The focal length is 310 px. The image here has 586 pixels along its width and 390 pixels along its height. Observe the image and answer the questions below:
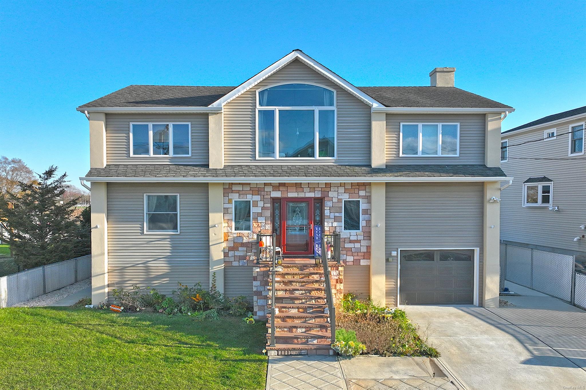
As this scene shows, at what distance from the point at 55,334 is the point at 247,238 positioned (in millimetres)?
5552

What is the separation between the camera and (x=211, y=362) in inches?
257

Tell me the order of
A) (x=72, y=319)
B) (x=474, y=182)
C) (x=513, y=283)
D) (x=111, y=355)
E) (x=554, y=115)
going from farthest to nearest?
1. (x=554, y=115)
2. (x=513, y=283)
3. (x=474, y=182)
4. (x=72, y=319)
5. (x=111, y=355)

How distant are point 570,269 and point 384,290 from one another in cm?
685

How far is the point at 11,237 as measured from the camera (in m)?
13.2

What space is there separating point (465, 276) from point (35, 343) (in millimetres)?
12624

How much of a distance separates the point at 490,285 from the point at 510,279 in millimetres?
4826

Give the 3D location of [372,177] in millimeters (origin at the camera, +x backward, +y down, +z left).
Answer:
(-10031, -579, -2612)

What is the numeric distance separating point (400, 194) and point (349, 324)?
186 inches

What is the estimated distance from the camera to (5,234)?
27.7 meters

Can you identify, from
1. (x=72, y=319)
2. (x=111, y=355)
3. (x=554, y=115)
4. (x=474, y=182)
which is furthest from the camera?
(x=554, y=115)

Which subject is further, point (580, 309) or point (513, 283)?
point (513, 283)

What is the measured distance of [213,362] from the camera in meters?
6.54

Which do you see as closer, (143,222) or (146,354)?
(146,354)

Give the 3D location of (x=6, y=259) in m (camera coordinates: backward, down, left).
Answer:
(-16.47, 3.48, 15.38)

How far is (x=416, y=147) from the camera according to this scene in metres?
10.7

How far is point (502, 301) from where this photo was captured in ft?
35.9

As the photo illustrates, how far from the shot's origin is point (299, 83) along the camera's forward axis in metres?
10.5

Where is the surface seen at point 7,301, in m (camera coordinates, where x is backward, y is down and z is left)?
(-10.13, 3.53, 9.43)

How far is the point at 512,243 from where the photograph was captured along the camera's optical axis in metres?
17.5

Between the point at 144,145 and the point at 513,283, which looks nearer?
the point at 144,145

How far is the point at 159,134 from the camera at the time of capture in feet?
34.9

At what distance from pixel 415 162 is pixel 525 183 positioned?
10359 mm
